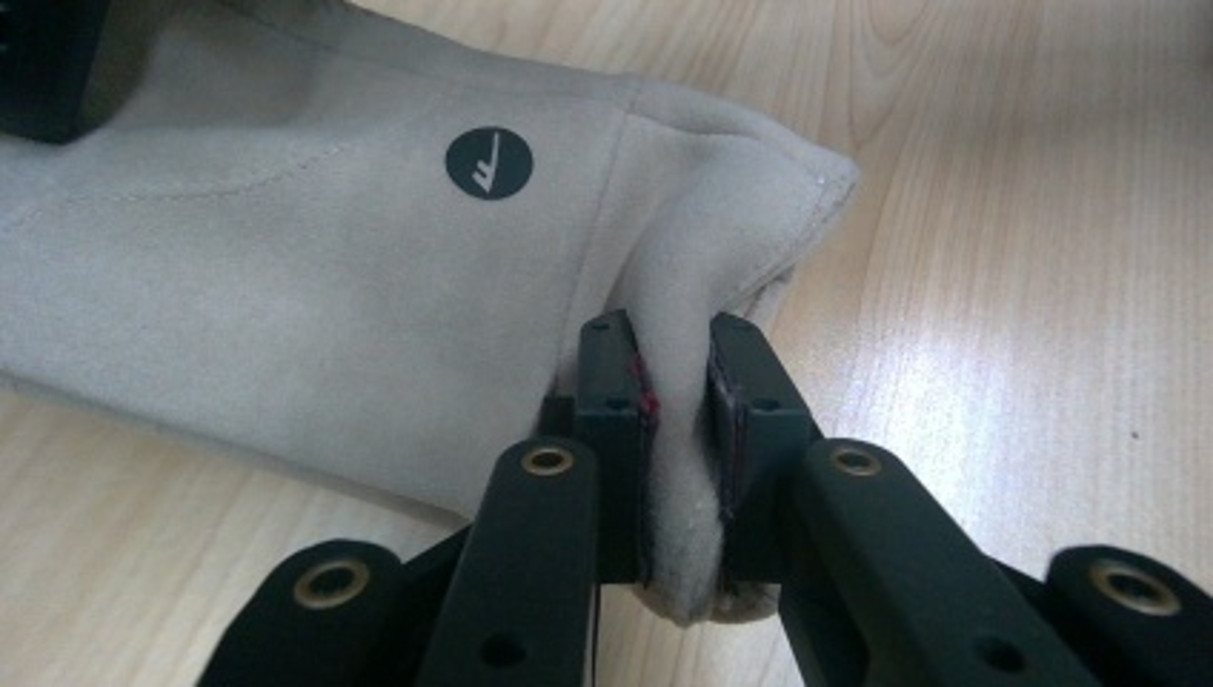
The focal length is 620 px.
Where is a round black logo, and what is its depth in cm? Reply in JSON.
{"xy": [490, 164], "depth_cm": 17.0}
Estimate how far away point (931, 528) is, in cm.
6.1
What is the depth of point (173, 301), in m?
0.15
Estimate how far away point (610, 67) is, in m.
0.21
